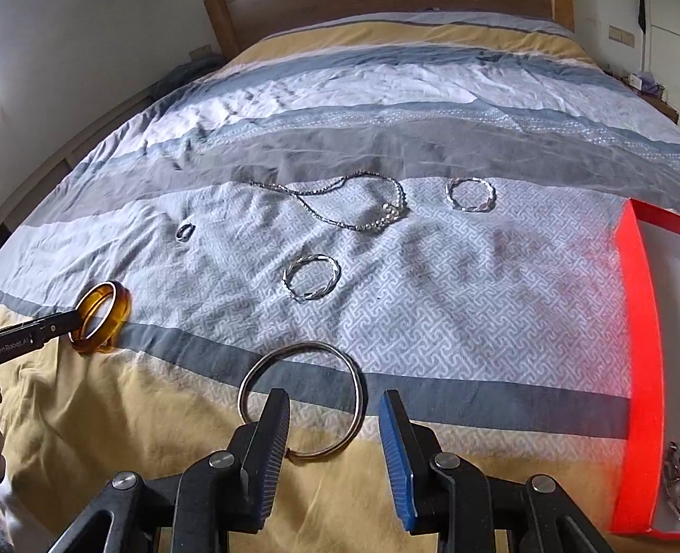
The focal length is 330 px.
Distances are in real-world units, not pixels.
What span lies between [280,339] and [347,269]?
0.063 metres

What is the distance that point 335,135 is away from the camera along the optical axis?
0.376m

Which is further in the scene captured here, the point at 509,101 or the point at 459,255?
the point at 509,101

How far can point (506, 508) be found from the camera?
0.055 metres

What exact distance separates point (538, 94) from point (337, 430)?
60.8cm

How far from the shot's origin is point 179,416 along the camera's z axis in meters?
0.160

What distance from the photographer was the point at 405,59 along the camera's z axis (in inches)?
27.59

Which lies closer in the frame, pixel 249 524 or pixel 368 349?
pixel 249 524

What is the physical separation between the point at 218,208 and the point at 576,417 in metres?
0.331

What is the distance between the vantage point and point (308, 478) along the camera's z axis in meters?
0.132

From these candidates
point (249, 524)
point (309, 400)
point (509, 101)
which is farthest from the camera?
point (509, 101)

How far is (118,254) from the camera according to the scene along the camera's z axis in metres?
0.293

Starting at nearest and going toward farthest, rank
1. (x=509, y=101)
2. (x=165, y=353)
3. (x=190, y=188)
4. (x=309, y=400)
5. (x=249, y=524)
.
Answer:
(x=249, y=524) → (x=309, y=400) → (x=165, y=353) → (x=190, y=188) → (x=509, y=101)

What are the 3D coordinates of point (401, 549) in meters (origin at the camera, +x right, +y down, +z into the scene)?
(0.027, 0.113, 0.100)

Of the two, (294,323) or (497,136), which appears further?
(497,136)

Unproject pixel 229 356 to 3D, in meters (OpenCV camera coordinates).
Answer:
(-0.068, 0.048, 0.188)

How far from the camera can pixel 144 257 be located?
27.8cm

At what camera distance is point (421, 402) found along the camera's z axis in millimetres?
146

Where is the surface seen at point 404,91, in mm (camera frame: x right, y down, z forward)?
(110, -322, 493)

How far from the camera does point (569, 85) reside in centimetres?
51.4

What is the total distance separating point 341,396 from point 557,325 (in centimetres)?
12.7

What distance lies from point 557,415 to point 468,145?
27.5 cm

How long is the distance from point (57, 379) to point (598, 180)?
52.7cm
